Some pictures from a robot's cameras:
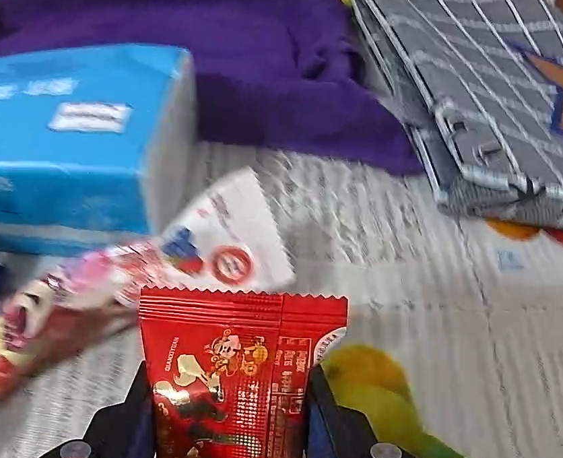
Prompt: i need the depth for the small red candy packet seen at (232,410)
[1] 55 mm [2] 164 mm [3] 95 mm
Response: [3]

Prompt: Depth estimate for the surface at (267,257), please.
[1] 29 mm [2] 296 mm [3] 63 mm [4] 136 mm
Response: [4]

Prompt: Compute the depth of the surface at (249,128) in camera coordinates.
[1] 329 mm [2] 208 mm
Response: [2]

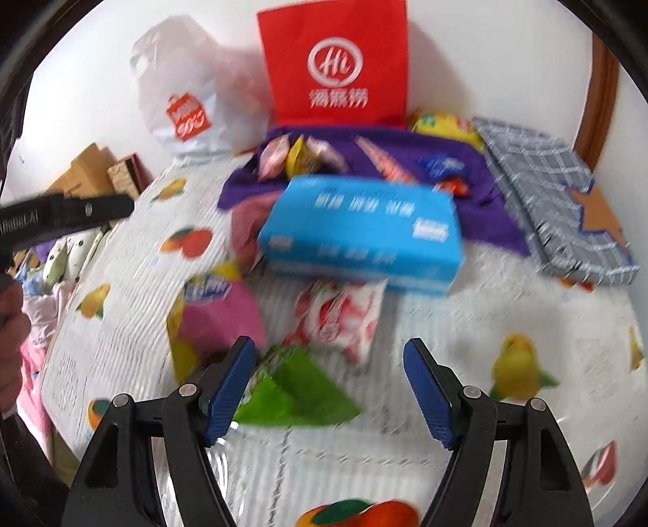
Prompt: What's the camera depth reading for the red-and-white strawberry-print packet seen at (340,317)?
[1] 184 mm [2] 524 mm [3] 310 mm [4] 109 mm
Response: [1]

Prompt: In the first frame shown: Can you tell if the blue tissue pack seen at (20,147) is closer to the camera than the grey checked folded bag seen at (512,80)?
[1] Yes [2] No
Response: [1]

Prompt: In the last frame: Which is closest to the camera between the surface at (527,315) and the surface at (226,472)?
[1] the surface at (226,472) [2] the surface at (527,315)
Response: [1]

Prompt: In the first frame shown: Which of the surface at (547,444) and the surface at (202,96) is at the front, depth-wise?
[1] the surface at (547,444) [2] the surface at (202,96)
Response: [1]

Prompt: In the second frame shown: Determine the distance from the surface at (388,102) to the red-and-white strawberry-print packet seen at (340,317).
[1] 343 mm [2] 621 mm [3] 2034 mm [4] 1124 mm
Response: [1]

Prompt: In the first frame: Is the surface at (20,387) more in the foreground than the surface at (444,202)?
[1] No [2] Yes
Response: [2]

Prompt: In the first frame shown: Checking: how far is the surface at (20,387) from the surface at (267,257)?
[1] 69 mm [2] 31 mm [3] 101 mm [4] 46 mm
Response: [3]

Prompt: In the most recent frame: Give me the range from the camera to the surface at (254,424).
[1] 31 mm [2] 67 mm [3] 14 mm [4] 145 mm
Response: [4]

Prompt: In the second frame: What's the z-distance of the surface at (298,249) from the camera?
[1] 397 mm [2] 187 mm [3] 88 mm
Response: [2]

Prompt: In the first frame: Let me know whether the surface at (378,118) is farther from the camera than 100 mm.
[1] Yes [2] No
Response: [1]

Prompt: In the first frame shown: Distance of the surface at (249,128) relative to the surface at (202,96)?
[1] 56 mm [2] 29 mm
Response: [2]

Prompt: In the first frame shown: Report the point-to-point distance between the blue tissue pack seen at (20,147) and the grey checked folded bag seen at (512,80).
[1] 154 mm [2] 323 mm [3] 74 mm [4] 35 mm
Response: [2]

